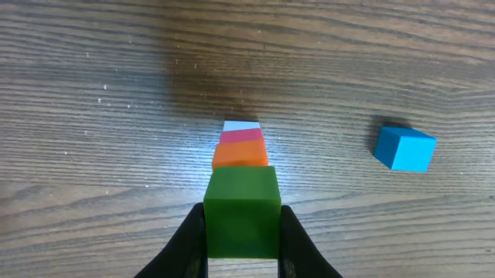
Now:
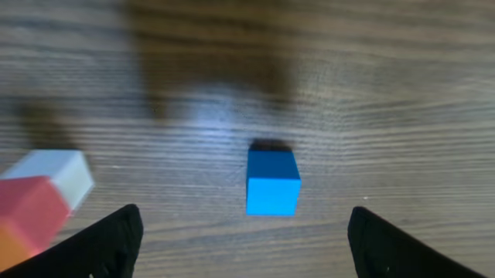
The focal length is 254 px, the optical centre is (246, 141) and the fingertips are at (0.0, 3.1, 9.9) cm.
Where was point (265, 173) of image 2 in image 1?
[410, 134]
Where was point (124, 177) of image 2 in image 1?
[284, 148]
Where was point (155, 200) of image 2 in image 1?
[301, 170]
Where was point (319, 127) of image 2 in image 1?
[433, 109]
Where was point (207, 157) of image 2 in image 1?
[351, 132]
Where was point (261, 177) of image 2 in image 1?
[410, 136]
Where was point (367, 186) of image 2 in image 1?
[464, 162]
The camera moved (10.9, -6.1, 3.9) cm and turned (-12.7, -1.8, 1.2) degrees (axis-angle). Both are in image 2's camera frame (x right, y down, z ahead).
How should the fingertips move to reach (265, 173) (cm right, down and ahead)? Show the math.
In image 1: (410, 134)
Lens distortion: small
Corrected for the turn = (410, 134) rotated by (12.7, 1.8, -1.2) degrees = (427, 72)
Disparity in x = 427 - 265 = 162 px
Pixels from centre = 427 - 246 = 181 px
Depth = (focal length * move right - pixels from centre * move ahead) / disparity = (254 * 10.9 - 181 * 3.9) / 162 = (2768.6 - 705.9) / 162 = 2062.7 / 162 = 12.7 cm
Right of the camera = (x - centre x) * depth / focal length = (265 - 246) * 12.7 / 254 = 0.9 cm
Down from the camera = (y - centre y) * depth / focal length = (173 - 141) * 12.7 / 254 = 1.6 cm
From the fingertips = (right, down, depth) - fingertips = (0.9, 1.6, 12.7) - (0.0, 3.1, 9.9) = (0.9, -1.5, 2.8) cm
If I closed now, would that point be between the fingertips? no
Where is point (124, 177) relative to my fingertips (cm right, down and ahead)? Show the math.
In image 1: (284, 148)
Lens distortion: small
Corrected for the turn = (284, 148) rotated by (12.7, 1.8, -1.2) degrees = (293, 90)
Disparity in x = 293 - 124 = 169 px
Pixels from centre = 293 - 246 = 47 px
Depth = (focal length * move right - pixels from centre * move ahead) / disparity = (254 * 10.9 - 47 * 3.9) / 169 = (2768.6 - 183.3) / 169 = 2585.3 / 169 = 15.3 cm
Right of the camera = (x - centre x) * depth / focal length = (124 - 246) * 15.3 / 254 = -7.3 cm
Down from the camera = (y - centre y) * depth / focal length = (177 - 141) * 15.3 / 254 = 2.2 cm
From the fingertips = (right, down, depth) - fingertips = (-7.3, 2.2, 15.3) - (0.0, 3.1, 9.9) = (-7.3, -0.9, 5.4) cm
If I closed now, would that point be between the fingertips? no
